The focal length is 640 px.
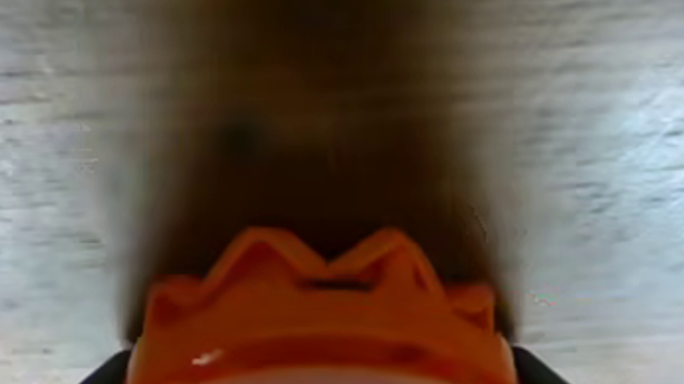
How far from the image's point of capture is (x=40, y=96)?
0.07 meters

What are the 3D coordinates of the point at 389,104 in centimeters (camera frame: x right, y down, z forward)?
(0.5, -1.0, 6.9)

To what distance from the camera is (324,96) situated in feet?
0.22

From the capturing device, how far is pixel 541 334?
0.10 meters

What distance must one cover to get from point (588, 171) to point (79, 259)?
0.07 meters

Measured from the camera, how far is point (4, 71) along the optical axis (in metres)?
0.07

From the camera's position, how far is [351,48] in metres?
0.06

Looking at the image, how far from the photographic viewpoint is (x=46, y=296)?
0.09 m

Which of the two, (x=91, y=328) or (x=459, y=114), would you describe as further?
(x=91, y=328)

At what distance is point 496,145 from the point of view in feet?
0.24

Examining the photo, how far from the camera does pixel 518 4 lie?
2.42 inches

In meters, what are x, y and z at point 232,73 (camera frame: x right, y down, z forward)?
(-0.012, -0.012, 0.066)

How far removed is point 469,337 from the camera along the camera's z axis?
0.08 metres

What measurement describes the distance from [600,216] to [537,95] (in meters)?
0.02

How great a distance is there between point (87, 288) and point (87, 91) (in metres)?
0.03

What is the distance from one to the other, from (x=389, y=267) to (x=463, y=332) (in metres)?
0.01

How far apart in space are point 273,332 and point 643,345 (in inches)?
2.50

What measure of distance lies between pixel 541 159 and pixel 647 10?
20 mm

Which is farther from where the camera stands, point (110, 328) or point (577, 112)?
point (110, 328)

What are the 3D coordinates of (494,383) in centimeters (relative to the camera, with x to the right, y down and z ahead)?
(1.8, 2.2, 7.6)
